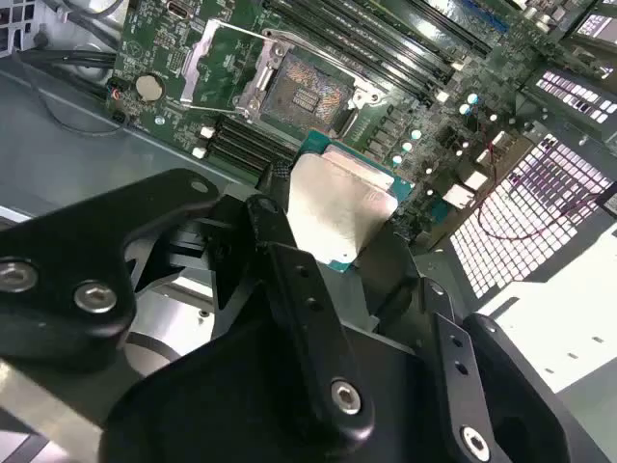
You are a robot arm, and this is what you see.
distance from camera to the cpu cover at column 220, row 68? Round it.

0.29 m

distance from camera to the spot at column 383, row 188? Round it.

0.14 m

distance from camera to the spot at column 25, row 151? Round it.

0.24 m

